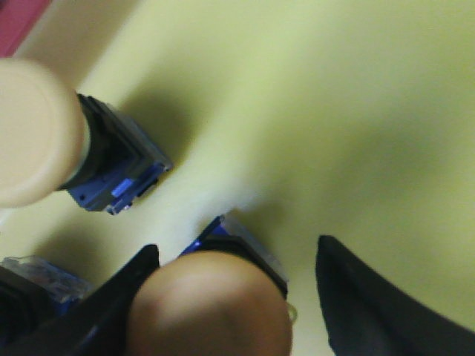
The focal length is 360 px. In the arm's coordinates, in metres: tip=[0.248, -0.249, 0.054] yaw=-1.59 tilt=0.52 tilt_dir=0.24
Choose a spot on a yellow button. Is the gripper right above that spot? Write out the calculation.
Yellow button: at (211, 304)
Going straight down, the gripper lands at: (244, 269)
Gap right in the picture ≈ -0.001 m
Gap up in the picture ≈ -0.002 m
Picture right, in the arm's axes = (cos(yaw), sin(yaw)) = (cos(-1.59), sin(-1.59)) = (-0.019, -1.000)
Picture up, in the arm's axes = (-sin(yaw), cos(yaw)) = (1.000, -0.019)
Move = gap right × picture right + gap up × picture up = -0.001 × (-0.019, -1.000) + (-0.002) × (1.000, -0.019) = (-0.002, 0.001) m
New position = tip + move = (0.248, -0.249) + (-0.002, 0.001) = (0.246, -0.248) m
Distance to move = √((-0.002)² + 0.001²) = 0.002 m
Lined up (within 0.02 m)? 0.002 < 0.02, so yes
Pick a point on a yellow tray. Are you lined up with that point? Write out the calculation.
Yellow tray: at (356, 111)
Going straight down, the gripper lands at: (244, 269)
Gap right in the picture ≈ 0.045 m
Gap up in the picture ≈ 0.061 m
Picture right, in the arm's axes = (cos(yaw), sin(yaw)) = (cos(-1.59), sin(-1.59)) = (-0.019, -1.000)
Picture up, in the arm's axes = (-sin(yaw), cos(yaw)) = (1.000, -0.019)
Move = gap right × picture right + gap up × picture up = 0.045 × (-0.019, -1.000) + 0.061 × (1.000, -0.019) = (0.060, -0.046) m
New position = tip + move = (0.248, -0.249) + (0.060, -0.046) = (0.308, -0.295) m
Distance to move = √(0.060² + (-0.046)²) = 0.076 m
Lined up (within 0.02 m)? 0.076 ≥ 0.02, so no
